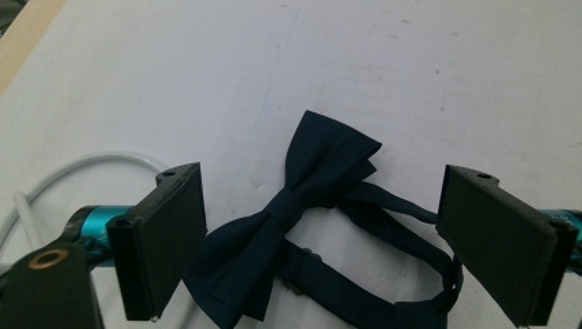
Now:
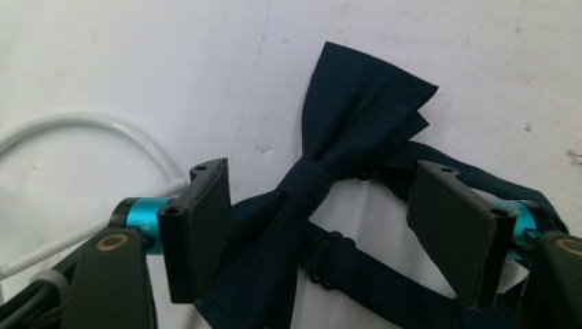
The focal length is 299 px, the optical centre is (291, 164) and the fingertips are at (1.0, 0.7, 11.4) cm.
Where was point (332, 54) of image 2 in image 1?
[310, 118]
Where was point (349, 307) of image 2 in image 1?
[315, 311]
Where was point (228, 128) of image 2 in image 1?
[232, 167]
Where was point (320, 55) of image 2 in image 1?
[301, 119]
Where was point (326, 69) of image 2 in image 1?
[304, 128]
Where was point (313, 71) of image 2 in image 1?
[296, 130]
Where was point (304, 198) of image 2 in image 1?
[283, 217]
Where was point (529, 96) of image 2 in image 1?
[451, 154]
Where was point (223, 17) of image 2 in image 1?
[235, 89]
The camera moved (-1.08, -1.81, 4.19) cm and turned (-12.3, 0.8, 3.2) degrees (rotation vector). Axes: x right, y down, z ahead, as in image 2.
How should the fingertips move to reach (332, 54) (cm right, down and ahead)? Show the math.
Match in image 1: (310, 118)
Lens distortion: small
With the camera's turn undone = (310, 118) rotated by (12.3, -0.8, -3.2) degrees = (302, 48)
Parallax in x = 302 - 332 = -30 px
Pixels from centre = 302 - 291 = 11 px
Depth = (focal length * move right - pixels from centre * move ahead) / parallax = (299 * (-1.08) - 11 * 4.19) / (-30) = (-322.92 - 46.09) / (-30) = -369.01 / (-30) = 12.3 cm
Right of the camera = (x - centre x) * depth / focal length = (332 - 291) * 12.3 / 299 = 1.7 cm
Down from the camera = (y - centre y) * depth / focal length = (54 - 164) * 12.3 / 299 = -4.5 cm
Offset = (right, down, depth) - fingertips = (1.7, -4.5, 12.3) - (1.0, 0.7, 11.4) = (0.7, -5.2, 0.9) cm
If I closed now, would that point be between the fingertips? no
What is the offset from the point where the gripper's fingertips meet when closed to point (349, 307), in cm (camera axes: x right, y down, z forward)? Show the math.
Match in image 1: (315, 311)
Lens distortion: small
With the camera's turn undone = (315, 311) rotated by (12.3, -0.8, -3.2) degrees = (315, 237)
Parallax in y = 237 - 307 = -70 px
Pixels from centre = 237 - 164 = 73 px
Depth = (focal length * move down - pixels from centre * move ahead) / parallax = (299 * (-1.81) - 73 * 4.19) / (-70) = (-541.19 - 305.87) / (-70) = -847.06 / (-70) = 12.1 cm
Right of the camera = (x - centre x) * depth / focal length = (349 - 291) * 12.1 / 299 = 2.3 cm
Down from the camera = (y - centre y) * depth / focal length = (307 - 164) * 12.1 / 299 = 5.8 cm
Offset = (right, down, depth) - fingertips = (2.3, 5.8, 12.1) - (1.0, 0.7, 11.4) = (1.3, 5.1, 0.7) cm
If I closed now, would that point be between the fingertips? no
